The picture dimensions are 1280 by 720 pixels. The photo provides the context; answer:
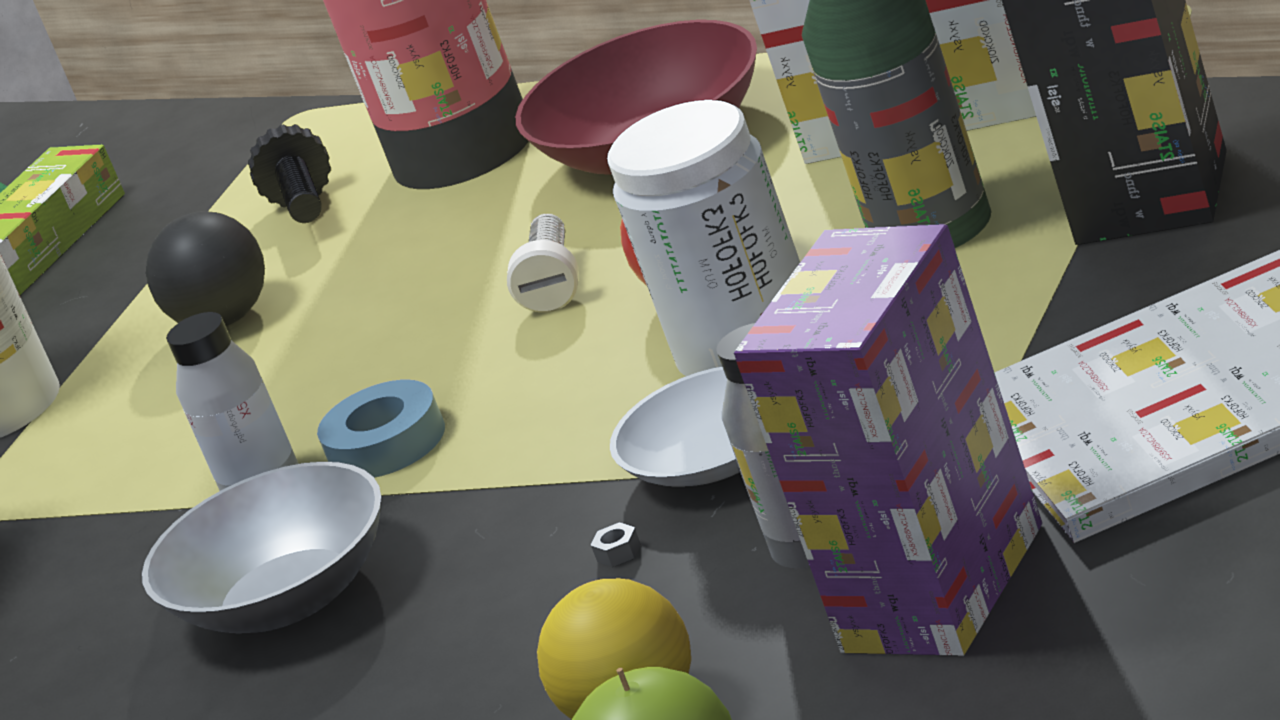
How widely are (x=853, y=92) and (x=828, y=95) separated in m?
0.018

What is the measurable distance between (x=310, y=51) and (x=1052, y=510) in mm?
1239

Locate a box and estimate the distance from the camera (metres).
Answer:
[891,439], 1.517 metres

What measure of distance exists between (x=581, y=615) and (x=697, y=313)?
0.913 ft

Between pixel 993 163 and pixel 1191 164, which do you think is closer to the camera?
pixel 1191 164

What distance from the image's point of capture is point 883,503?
5.048 ft

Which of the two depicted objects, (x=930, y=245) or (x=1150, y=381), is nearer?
(x=930, y=245)

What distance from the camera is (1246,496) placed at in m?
1.605

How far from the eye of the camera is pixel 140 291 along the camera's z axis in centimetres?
215.8

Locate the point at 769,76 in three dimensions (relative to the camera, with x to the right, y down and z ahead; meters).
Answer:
(0.075, -0.164, 2.133)

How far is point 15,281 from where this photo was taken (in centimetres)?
220.4

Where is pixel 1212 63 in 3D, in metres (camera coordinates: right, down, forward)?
(0.364, -0.188, 2.336)

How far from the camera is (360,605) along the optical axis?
1.767 metres

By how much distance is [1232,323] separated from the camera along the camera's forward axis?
1.706 m

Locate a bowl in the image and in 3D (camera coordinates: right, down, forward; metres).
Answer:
(266,548), at (-0.186, 0.094, 1.828)

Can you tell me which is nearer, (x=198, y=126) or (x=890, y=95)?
(x=890, y=95)

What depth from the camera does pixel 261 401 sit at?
1.868m

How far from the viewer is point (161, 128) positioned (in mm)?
2363

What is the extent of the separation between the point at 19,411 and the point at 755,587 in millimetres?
555
